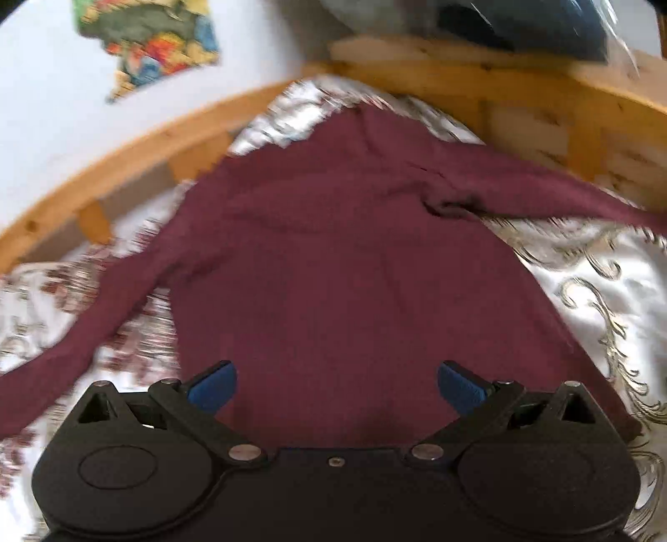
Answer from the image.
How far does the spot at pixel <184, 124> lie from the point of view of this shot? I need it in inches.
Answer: Looks like 16.6 inches.
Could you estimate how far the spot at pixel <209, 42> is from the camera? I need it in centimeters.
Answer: That's 41.1 centimeters.
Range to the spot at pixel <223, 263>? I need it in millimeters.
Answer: The spot at pixel <223, 263> sits about 335 millimeters away.
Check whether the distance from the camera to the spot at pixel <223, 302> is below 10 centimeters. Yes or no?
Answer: No
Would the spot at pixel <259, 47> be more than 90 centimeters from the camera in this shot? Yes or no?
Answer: No
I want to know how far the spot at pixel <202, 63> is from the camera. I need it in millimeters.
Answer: The depth is 430 millimeters.
